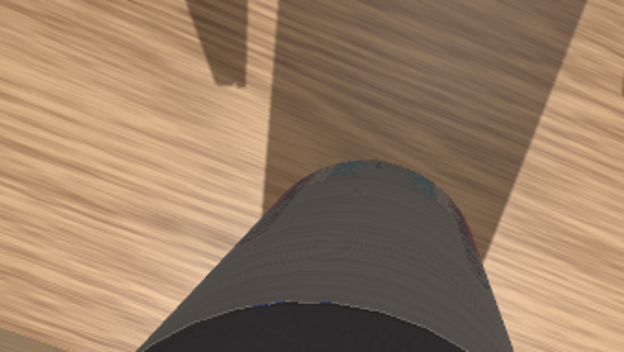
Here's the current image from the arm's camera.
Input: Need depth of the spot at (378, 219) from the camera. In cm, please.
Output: About 12.0 centimeters.
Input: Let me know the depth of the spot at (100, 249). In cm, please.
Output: About 20.8 centimeters.
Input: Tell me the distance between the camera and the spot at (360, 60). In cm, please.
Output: About 18.7 centimeters.
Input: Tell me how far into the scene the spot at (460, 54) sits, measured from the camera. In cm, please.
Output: About 18.3 centimeters.
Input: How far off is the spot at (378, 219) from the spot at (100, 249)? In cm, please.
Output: About 11.7 centimeters.
